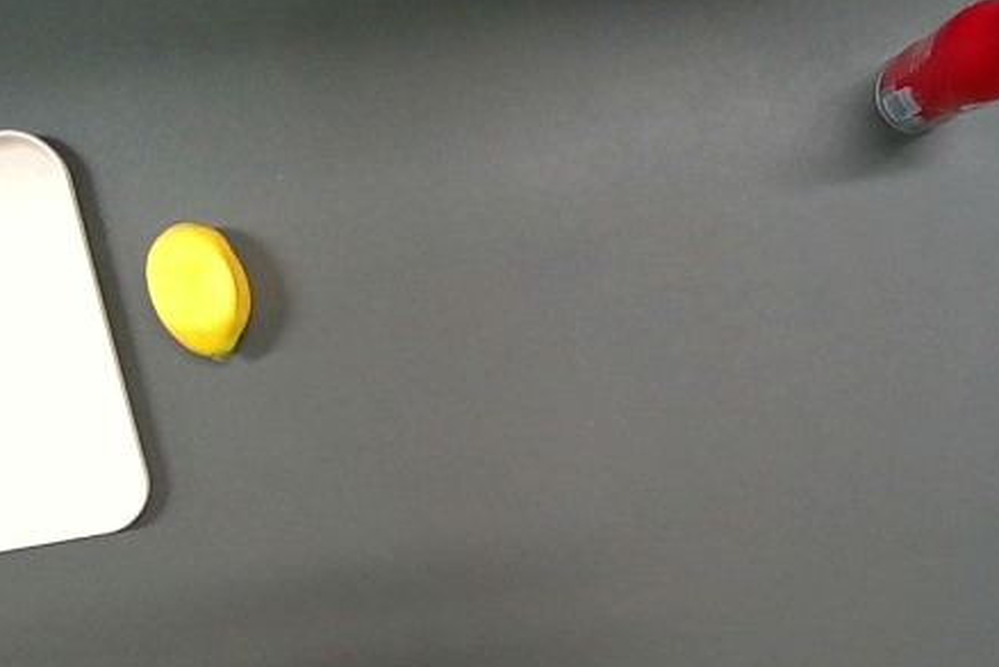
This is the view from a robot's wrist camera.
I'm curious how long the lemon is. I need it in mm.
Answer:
85 mm
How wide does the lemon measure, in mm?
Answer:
57 mm
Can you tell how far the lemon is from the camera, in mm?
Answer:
544 mm
